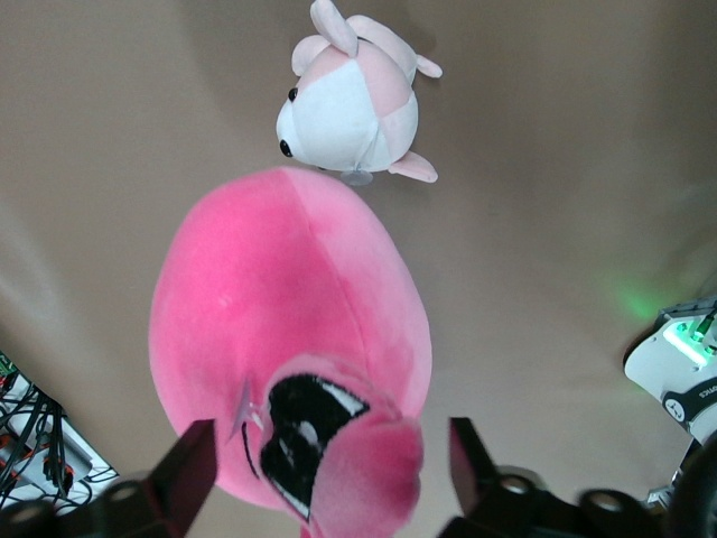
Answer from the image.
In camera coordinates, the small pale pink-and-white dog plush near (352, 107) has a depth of 12.5 inches.
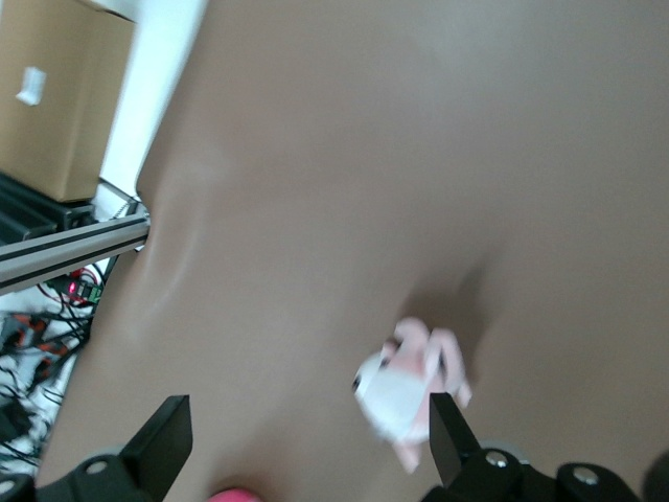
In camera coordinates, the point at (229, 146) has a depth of 23.6 inches.
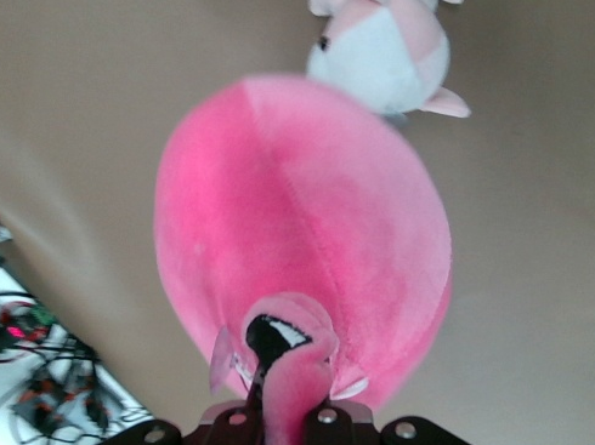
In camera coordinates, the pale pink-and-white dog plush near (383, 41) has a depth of 13.4 inches.
